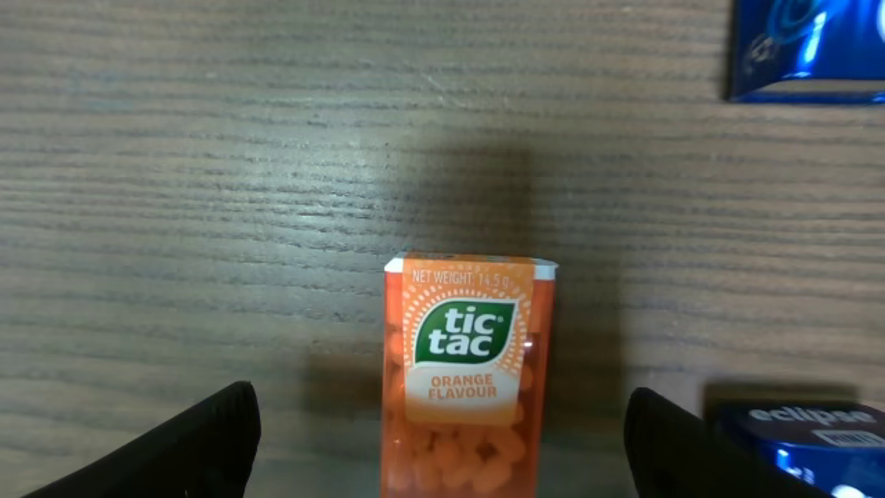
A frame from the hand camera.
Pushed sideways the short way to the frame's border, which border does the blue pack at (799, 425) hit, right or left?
right
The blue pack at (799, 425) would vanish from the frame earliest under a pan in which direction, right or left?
left
